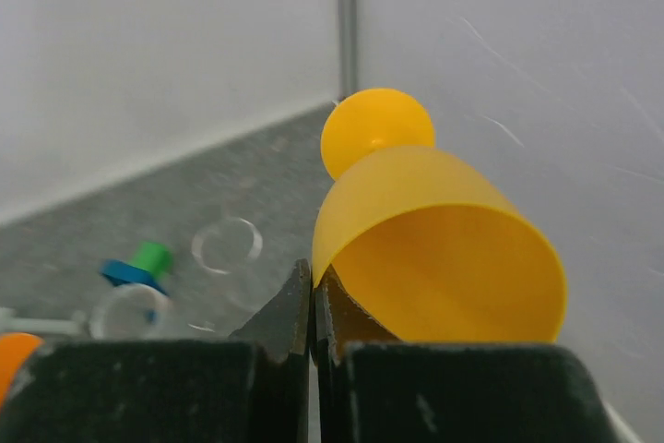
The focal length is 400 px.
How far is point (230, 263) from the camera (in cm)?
34.1
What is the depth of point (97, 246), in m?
0.599
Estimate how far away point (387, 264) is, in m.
0.175
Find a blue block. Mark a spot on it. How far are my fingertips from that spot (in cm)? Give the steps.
Where the fingertips would meet: at (313, 267), depth ≈ 15.0 cm
Blue block: at (120, 272), depth ≈ 49.2 cm
Ahead = object depth − fingertip depth = 49.2 − 15.0 = 34.2 cm
Right of the fingertips ≈ -24.3 cm
Down from the fingertips ≈ 4.5 cm
Distance = √(ahead² + right² + down²) = √(34.2² + (-24.3)² + 4.5²) = 42.2 cm
